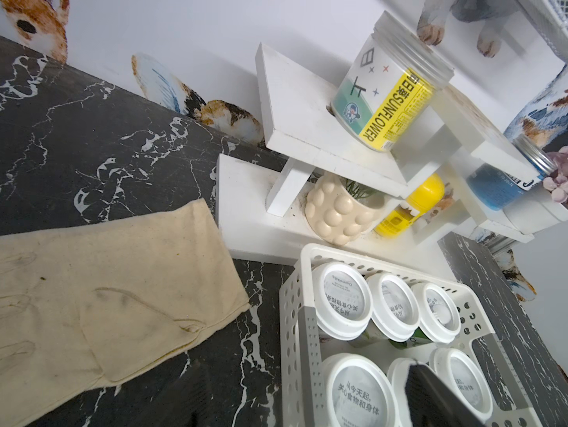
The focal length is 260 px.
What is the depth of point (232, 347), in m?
0.246
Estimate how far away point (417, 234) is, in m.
0.496
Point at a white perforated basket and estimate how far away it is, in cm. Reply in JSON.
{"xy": [515, 426], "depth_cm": 32.7}
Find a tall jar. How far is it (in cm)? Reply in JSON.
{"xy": [398, 72], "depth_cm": 22.3}
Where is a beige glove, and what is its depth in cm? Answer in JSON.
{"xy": [69, 308], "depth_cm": 19.1}
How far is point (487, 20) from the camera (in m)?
0.377
